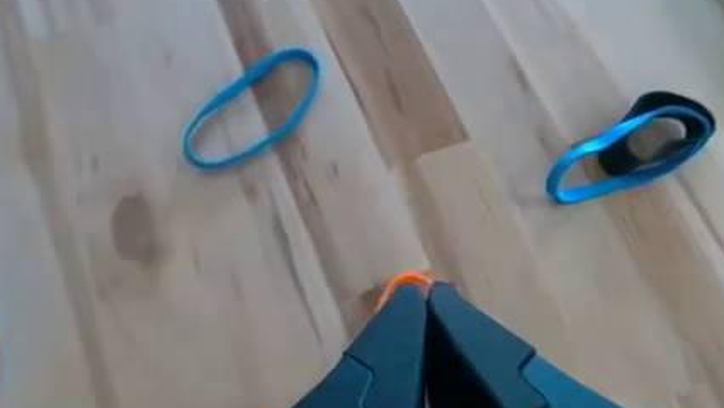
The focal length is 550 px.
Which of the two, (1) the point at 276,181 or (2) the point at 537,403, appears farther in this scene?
(1) the point at 276,181

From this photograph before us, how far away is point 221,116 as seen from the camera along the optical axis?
25.0 centimetres

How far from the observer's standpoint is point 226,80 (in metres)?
0.26

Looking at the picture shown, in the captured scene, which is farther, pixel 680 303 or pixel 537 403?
pixel 680 303

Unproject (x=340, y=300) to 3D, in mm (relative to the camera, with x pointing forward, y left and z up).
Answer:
(224, 8, -39)

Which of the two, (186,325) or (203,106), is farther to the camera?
(203,106)

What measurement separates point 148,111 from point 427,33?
13.9 centimetres

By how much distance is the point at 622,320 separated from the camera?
0.23 metres

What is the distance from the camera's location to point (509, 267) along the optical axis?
0.24 meters

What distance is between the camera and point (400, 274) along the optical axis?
0.23 metres

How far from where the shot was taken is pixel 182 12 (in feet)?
0.89

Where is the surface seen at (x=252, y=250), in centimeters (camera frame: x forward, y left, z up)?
(22.8, 4.5, -1.9)

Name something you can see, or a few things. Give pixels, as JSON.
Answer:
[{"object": "orange rubber band", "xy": [407, 279]}]

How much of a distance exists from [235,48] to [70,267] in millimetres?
122

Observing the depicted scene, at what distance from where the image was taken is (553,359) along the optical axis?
0.729ft

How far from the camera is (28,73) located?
0.25 metres

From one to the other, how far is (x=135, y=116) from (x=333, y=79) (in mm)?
91

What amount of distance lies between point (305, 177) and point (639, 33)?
200 mm
